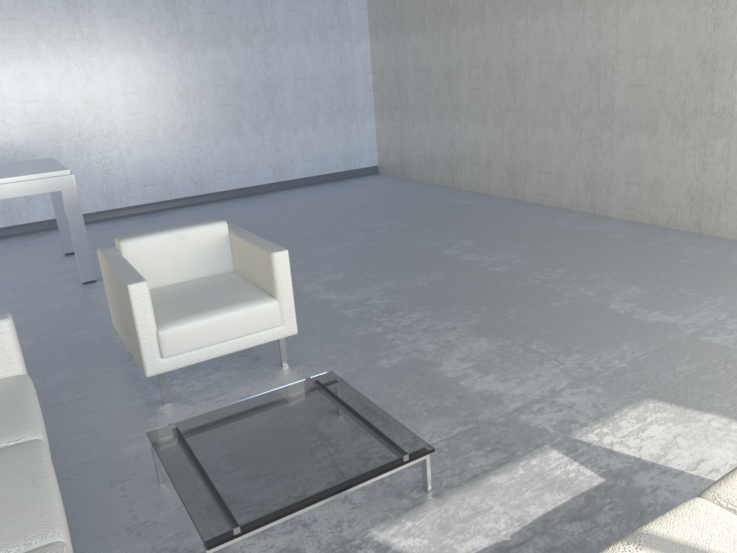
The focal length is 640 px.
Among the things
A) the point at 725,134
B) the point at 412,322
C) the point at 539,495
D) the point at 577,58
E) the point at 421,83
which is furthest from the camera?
the point at 421,83

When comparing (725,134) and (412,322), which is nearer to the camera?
(412,322)

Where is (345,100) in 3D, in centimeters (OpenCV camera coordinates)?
(-29, -226, 820)

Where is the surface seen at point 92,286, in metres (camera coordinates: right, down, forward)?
(-2.05, 0.08, 4.73)

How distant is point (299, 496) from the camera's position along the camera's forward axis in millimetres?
1914

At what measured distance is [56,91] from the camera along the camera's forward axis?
6.50m

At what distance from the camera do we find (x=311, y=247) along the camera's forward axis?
5336mm

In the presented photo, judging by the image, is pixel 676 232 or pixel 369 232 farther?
pixel 369 232

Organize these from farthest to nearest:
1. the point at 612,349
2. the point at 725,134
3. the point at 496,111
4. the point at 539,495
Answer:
the point at 496,111
the point at 725,134
the point at 612,349
the point at 539,495

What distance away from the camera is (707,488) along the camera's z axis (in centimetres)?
155

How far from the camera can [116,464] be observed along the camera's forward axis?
248 cm

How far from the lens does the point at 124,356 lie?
3.47m

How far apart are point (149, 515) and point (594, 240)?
3846 mm

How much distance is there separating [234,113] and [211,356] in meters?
5.15

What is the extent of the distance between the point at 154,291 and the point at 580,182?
13.2ft

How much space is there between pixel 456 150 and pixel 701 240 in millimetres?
3080

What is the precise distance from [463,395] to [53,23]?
19.3 ft

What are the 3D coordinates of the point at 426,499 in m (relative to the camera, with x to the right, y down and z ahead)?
(0.20, 0.75, 2.15)

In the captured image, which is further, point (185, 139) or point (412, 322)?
point (185, 139)

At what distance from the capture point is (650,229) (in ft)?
16.7

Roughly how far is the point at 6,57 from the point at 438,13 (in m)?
4.40

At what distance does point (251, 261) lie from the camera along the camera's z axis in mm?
3280

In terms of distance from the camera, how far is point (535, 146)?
20.1ft
